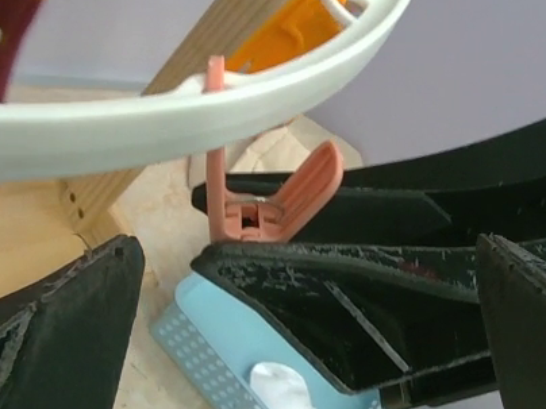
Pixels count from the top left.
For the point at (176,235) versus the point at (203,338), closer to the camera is the point at (203,338).
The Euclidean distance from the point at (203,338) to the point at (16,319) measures 21 inches.
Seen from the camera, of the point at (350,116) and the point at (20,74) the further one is the point at (350,116).
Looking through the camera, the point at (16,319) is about 4 inches away.
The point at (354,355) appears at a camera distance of 7 inches.
